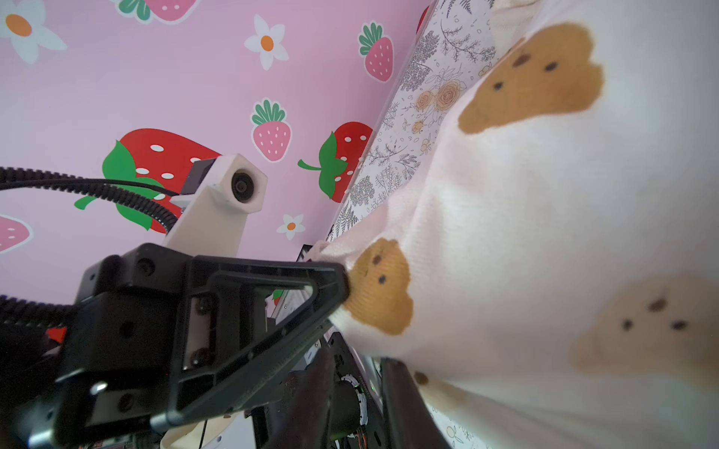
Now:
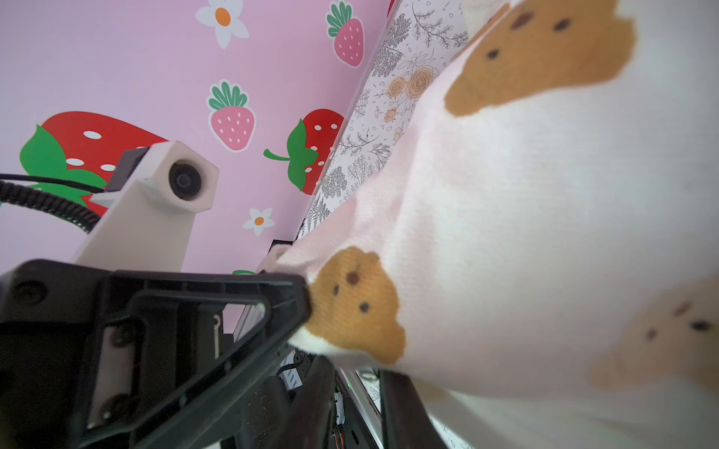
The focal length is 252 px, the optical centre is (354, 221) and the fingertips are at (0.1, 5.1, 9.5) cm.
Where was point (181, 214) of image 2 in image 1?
[238, 215]
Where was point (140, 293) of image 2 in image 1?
[216, 272]
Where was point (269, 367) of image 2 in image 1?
[313, 337]
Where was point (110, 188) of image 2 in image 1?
[185, 191]
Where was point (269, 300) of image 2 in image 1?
[315, 282]
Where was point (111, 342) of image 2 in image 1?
[196, 309]
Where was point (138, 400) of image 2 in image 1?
[215, 354]
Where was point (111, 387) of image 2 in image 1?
[197, 343]
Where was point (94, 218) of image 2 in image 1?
[170, 216]
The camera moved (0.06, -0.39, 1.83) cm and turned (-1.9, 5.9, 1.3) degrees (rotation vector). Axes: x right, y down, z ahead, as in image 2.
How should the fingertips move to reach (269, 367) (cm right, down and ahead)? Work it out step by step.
In image 1: (313, 337)
Lens distortion: small
Without the rotation = (313, 337) rotated by (1.9, -5.9, -1.3) degrees = (289, 331)
Parallax in y = 331 - 367 = -36 px
Pixels from centre = 331 - 221 = 110 px
Depth = (focal length * move down - pixels from centre * move ahead) / parallax = (252 * (-0.39) - 110 * 1.83) / (-36) = (-98.28 - 201.3) / (-36) = -299.58 / (-36) = 8.3 cm
Right of the camera ≈ -2.8 cm
Down from the camera ≈ 4.5 cm
From the fingertips = (right, down, depth) - fingertips = (-2.8, 4.5, 8.3) - (0.1, 5.1, 9.5) = (-2.9, -0.6, -1.2) cm
If I closed now, would that point be between the fingertips? maybe
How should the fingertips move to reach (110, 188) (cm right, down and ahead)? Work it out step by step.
In image 1: (185, 191)
Lens distortion: small
Without the rotation = (185, 191) rotated by (1.9, -5.9, -1.3) degrees = (143, 184)
Parallax in x = 143 - 110 = 33 px
Pixels from centre = 143 - 354 = -211 px
Depth = (focal length * move right - pixels from centre * move ahead) / parallax = (252 * 0.06 - (-211) * 1.83) / 33 = (15.12 - (-386.13)) / 33 = 401.25 / 33 = 12.2 cm
Right of the camera = (x - centre x) * depth / focal length = (110 - 354) * 12.2 / 252 = -11.8 cm
Down from the camera = (y - centre y) * depth / focal length = (188 - 221) * 12.2 / 252 = -1.6 cm
From the fingertips = (right, down, depth) - fingertips = (-11.8, -1.6, 12.2) - (0.1, 5.1, 9.5) = (-11.9, -6.7, 2.7) cm
If I closed now, would that point be between the fingertips? no
